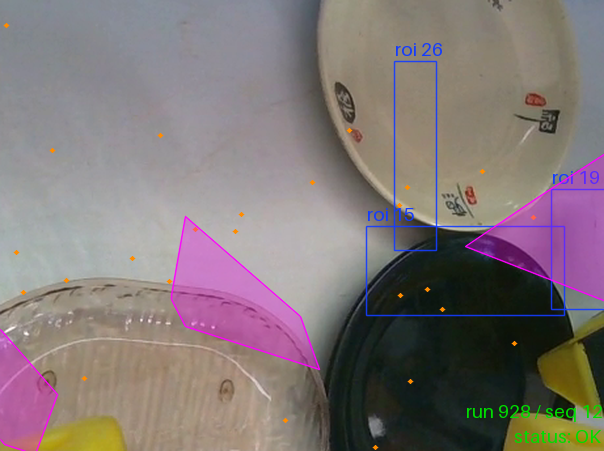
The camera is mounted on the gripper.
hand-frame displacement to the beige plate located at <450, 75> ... 6.7 centimetres to the right; 4.1 centimetres up; 19.2 centimetres forward
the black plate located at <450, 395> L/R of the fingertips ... Right
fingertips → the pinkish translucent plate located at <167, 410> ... 11.8 centimetres
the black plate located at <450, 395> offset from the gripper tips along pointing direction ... 12.2 centimetres
